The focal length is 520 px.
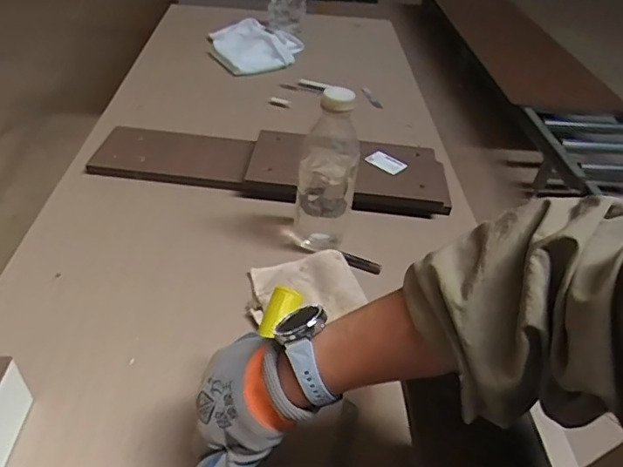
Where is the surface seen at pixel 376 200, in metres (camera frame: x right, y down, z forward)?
(0.100, -0.050, 0.797)

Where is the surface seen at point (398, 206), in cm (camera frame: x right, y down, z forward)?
(13.4, -4.2, 79.8)

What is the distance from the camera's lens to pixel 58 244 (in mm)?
698

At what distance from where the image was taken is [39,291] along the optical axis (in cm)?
63.0

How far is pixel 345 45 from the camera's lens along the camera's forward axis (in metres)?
1.38

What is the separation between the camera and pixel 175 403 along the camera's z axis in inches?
20.91

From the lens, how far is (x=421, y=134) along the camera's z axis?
1024 millimetres

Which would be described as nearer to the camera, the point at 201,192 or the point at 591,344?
the point at 591,344

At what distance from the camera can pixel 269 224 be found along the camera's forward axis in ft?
2.51

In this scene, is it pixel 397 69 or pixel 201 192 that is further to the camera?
pixel 397 69

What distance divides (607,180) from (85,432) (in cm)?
255.5

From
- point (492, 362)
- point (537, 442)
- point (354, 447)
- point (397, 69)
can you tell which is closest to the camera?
point (492, 362)

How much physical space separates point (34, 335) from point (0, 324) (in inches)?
1.82

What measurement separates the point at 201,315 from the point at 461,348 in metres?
0.40

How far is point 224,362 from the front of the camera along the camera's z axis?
42.9cm

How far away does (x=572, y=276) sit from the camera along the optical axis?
0.28 meters

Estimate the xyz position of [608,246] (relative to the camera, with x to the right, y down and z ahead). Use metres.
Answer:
(0.164, 0.007, 0.285)

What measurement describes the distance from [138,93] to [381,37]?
2.248ft

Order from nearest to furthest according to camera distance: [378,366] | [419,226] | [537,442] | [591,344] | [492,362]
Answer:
1. [591,344]
2. [492,362]
3. [378,366]
4. [537,442]
5. [419,226]

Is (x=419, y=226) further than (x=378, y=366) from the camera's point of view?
Yes

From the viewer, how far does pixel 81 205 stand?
2.541 ft

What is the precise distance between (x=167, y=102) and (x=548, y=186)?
215.6 centimetres

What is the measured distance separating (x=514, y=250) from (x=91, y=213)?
24.86 inches
